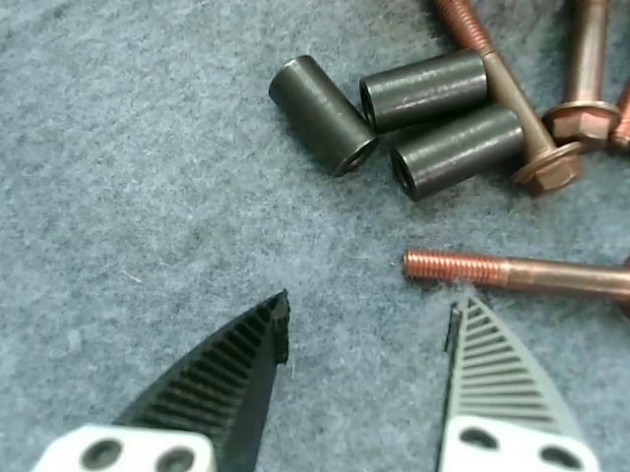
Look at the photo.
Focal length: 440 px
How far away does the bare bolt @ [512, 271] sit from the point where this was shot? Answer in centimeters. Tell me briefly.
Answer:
Looks like 12.1 centimeters.
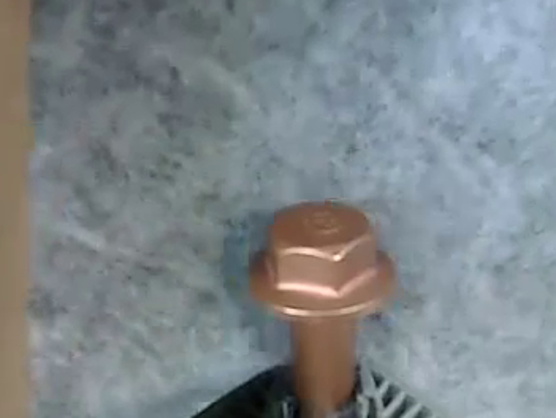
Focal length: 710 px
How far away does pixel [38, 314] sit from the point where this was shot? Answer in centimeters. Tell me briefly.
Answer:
Looks like 11.9 centimeters.
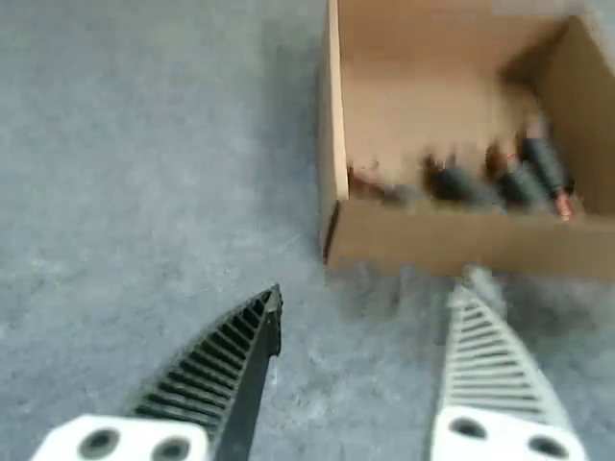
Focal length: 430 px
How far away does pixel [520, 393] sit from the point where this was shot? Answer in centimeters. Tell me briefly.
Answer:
Looks like 8.4 centimeters.
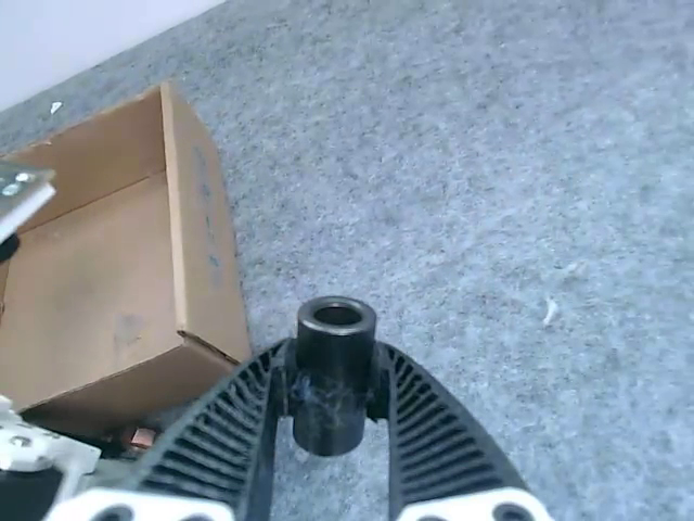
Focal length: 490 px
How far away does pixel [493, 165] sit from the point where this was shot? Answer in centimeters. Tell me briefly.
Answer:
Looks like 23.3 centimeters.
